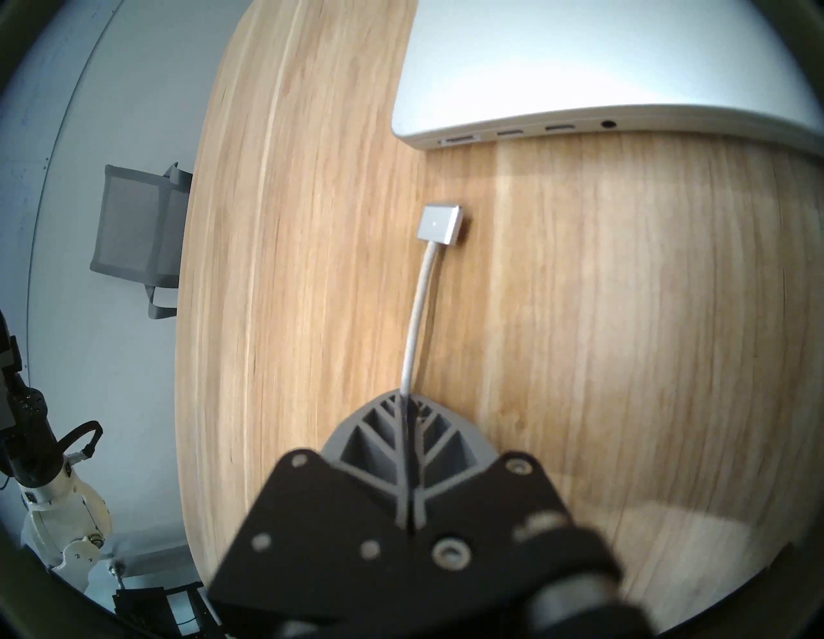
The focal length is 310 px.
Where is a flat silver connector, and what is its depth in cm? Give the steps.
Location: (442, 223)
Edges: (435, 243), (444, 205)
Size in pixels = √((444 − 435)² + (243 − 205)²) = 39 px
Actual size ≈ 1.3 cm
Distance = focal length × actual size / size in pixels = 310 × 1.3 / 39 = 10.3 cm
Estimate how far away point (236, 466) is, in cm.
24.5
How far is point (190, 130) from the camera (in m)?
1.38
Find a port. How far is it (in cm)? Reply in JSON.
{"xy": [459, 139], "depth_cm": 10.1}
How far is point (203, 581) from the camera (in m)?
0.38
